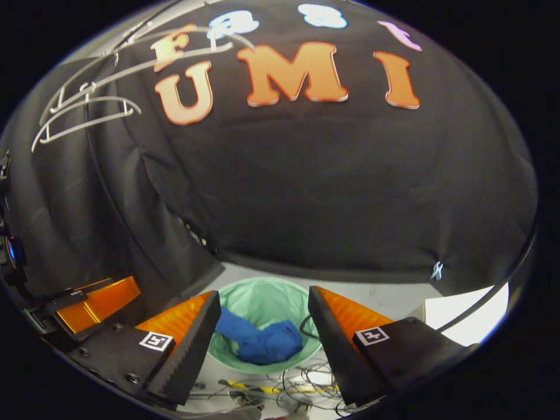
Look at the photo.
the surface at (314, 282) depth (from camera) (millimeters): 949
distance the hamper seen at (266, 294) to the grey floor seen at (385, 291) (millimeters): 725
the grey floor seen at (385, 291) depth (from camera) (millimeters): 830
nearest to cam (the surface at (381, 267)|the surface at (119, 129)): surface at (119, 129)
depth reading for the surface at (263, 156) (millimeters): 689
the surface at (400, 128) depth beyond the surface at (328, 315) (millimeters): 445
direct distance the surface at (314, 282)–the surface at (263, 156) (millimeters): 770
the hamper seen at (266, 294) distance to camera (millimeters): 557
